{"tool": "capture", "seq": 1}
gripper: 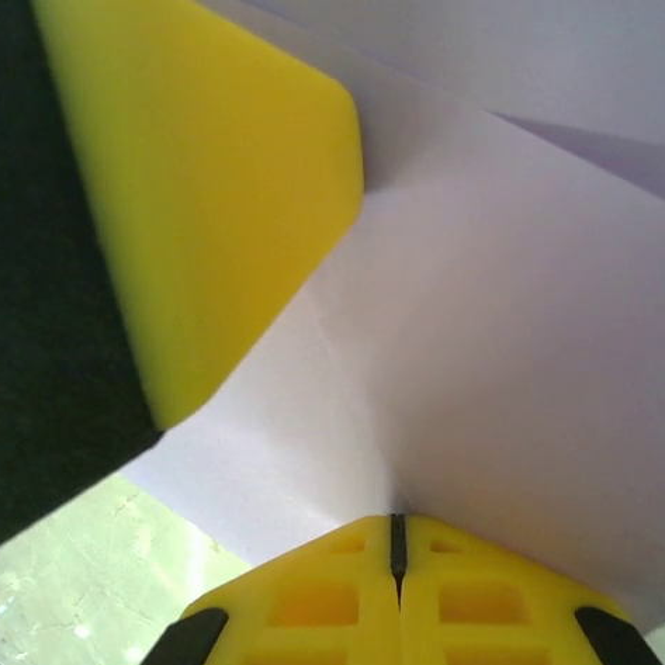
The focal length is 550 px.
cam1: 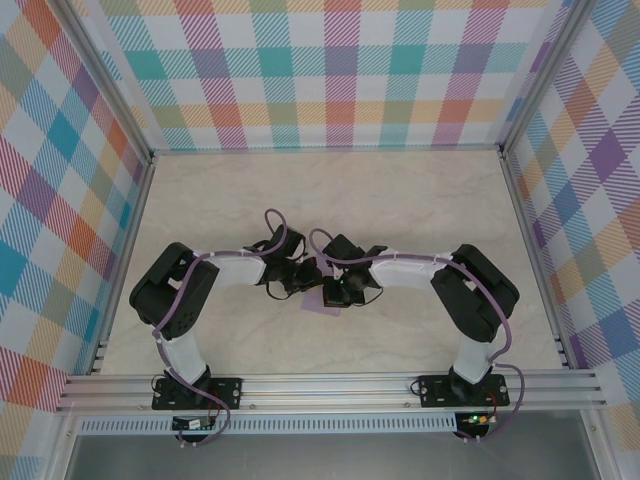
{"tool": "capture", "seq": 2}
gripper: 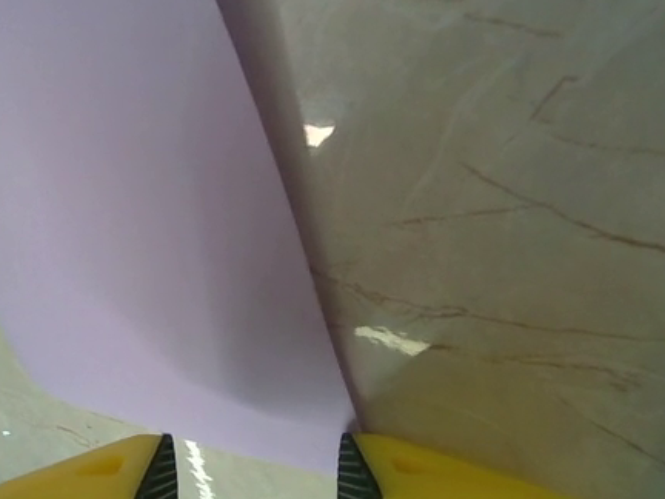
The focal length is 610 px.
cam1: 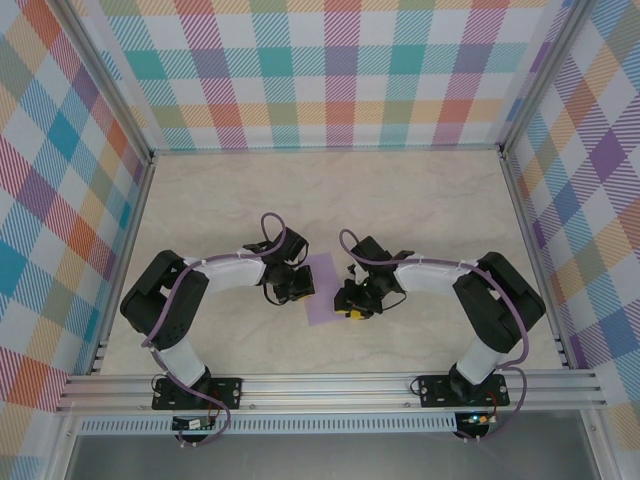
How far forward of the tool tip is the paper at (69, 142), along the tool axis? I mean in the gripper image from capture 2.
Close to 23 mm.
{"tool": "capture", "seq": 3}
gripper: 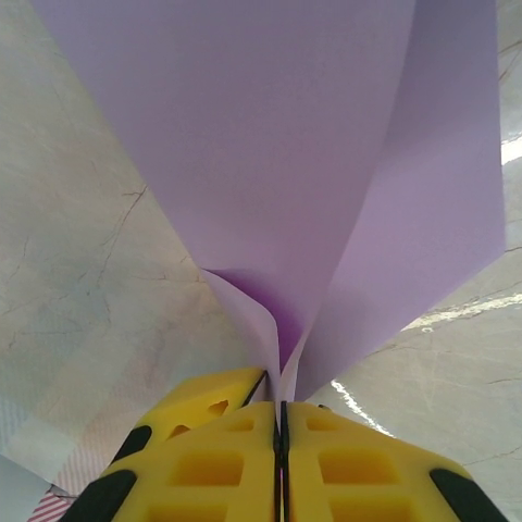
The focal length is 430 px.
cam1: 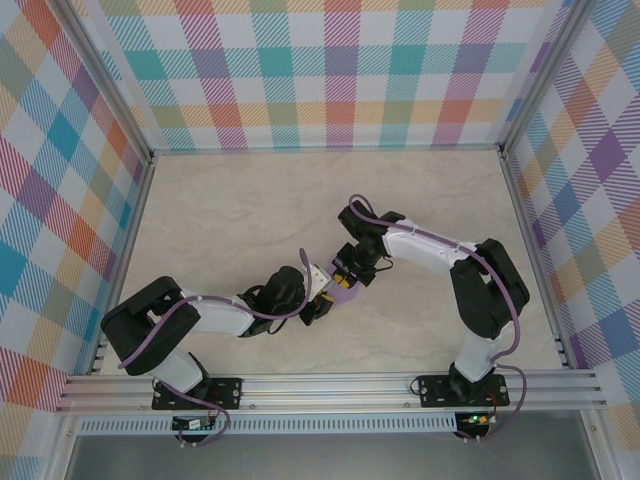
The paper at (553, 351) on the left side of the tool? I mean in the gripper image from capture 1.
no
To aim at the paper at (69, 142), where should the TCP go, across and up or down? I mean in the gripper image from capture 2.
Move the gripper 29 mm to the left and 44 mm up.
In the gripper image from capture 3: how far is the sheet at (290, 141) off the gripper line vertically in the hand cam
A correction of 52 mm up.
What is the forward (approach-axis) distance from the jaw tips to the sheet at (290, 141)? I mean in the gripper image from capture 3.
The sheet at (290, 141): 43 mm.
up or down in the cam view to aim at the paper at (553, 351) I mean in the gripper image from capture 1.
The answer is up.
